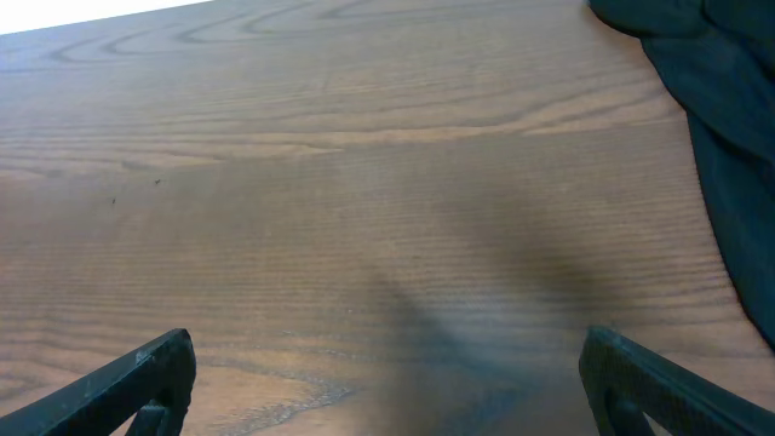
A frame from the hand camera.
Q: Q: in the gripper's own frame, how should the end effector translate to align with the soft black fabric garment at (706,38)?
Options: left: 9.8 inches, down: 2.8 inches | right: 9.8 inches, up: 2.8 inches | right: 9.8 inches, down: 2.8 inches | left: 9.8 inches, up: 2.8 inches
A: right: 9.8 inches, up: 2.8 inches
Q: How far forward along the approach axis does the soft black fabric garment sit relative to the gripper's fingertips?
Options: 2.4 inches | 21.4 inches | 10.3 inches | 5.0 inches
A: 10.3 inches
